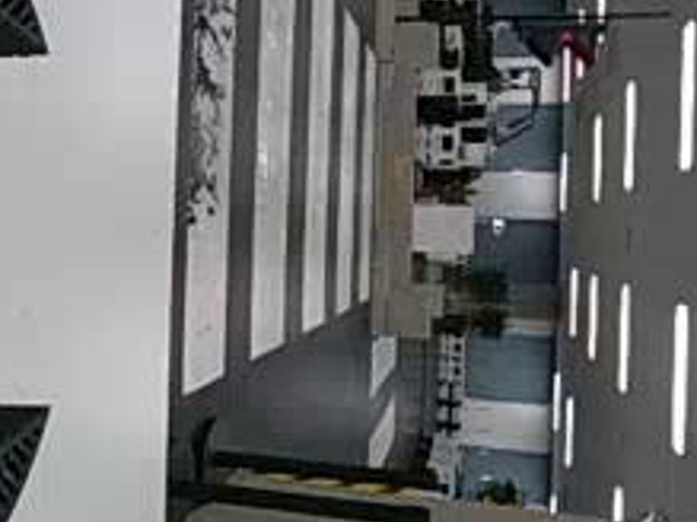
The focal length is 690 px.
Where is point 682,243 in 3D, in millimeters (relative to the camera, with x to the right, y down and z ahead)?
(2828, -158, 6128)

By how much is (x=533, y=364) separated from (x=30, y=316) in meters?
13.210

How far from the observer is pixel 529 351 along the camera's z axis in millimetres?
12984

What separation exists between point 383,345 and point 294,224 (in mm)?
3908

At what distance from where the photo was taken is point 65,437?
1.578 feet

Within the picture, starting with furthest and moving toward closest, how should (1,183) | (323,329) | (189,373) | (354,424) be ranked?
1. (354,424)
2. (323,329)
3. (189,373)
4. (1,183)

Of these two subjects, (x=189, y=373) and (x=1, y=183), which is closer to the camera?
(x=1, y=183)

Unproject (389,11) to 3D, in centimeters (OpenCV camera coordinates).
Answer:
(37.5, -233.9, 639.9)

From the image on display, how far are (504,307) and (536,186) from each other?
2.240 m

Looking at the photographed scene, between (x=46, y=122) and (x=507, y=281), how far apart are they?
41.557 feet

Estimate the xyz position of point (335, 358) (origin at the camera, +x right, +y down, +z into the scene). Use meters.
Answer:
(-0.108, 0.709, 5.138)

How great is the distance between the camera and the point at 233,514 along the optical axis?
8.513ft

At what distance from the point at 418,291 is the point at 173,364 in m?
5.706

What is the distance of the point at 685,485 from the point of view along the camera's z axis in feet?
19.321

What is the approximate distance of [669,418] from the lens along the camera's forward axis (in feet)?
20.873

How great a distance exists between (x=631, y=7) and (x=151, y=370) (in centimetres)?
901.2

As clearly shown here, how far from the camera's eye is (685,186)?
609.1 centimetres

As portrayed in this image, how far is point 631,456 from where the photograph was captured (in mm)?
7747

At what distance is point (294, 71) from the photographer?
371.1 centimetres

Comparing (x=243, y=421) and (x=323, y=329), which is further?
(x=323, y=329)

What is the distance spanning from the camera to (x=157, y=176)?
23.58 inches

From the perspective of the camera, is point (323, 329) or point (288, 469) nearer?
point (288, 469)

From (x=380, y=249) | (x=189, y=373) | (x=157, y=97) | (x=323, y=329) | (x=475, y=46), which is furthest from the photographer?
(x=475, y=46)
